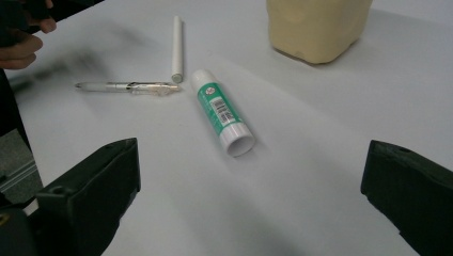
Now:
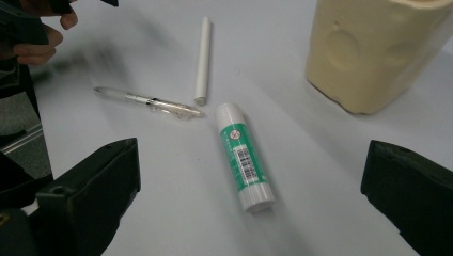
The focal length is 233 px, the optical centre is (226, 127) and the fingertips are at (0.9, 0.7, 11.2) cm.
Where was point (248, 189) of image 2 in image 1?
[226, 129]
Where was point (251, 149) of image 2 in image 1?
[226, 100]
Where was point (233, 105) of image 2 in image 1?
[206, 71]
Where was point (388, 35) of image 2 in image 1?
out of view
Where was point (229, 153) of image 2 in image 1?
[206, 107]
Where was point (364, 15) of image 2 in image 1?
out of view
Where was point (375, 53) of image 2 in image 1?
out of view
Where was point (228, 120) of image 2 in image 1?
[203, 82]
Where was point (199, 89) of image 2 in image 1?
[175, 67]
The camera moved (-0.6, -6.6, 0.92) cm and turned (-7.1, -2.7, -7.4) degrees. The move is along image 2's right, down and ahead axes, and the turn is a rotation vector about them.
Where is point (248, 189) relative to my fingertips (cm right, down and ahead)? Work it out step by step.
In image 1: (226, 129)
Lens distortion: small
Without the rotation = (226, 129) rotated by (7.1, 2.7, 7.4) degrees = (239, 101)
Disparity in y = 101 - 189 = -88 px
Pixels from centre = 101 - 127 = -26 px
Depth = (focal length * move down - pixels from centre * move ahead) / disparity = (233 * (-6.6) - (-26) * 0.92) / (-88) = (-1537.8 - (-23.92)) / (-88) = -1513.88 / (-88) = 17.2 cm
Right of the camera = (x - centre x) * depth / focal length = (248 - 226) * 17.2 / 233 = 1.6 cm
Down from the camera = (y - centre y) * depth / focal length = (189 - 127) * 17.2 / 233 = 4.6 cm
Offset = (right, down, depth) - fingertips = (1.6, 4.6, 17.2) - (0.9, 0.7, 11.2) = (0.7, 3.9, 6.0) cm
Would the fingertips close on that exact spot? no
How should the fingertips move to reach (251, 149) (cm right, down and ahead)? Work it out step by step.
In image 1: (226, 100)
Lens distortion: small
Without the rotation = (226, 100) rotated by (7.1, 2.7, 7.4) degrees = (243, 71)
Disparity in y = 71 - 149 = -78 px
Pixels from centre = 71 - 127 = -56 px
Depth = (focal length * move down - pixels from centre * move ahead) / disparity = (233 * (-6.6) - (-56) * 0.92) / (-78) = (-1537.8 - (-51.52)) / (-78) = -1486.28 / (-78) = 19.1 cm
Right of the camera = (x - centre x) * depth / focal length = (251 - 226) * 19.1 / 233 = 2.0 cm
Down from the camera = (y - centre y) * depth / focal length = (149 - 127) * 19.1 / 233 = 1.8 cm
Offset = (right, down, depth) - fingertips = (2.0, 1.8, 19.1) - (0.9, 0.7, 11.2) = (1.1, 1.1, 7.9) cm
Would the fingertips close on that exact spot? no
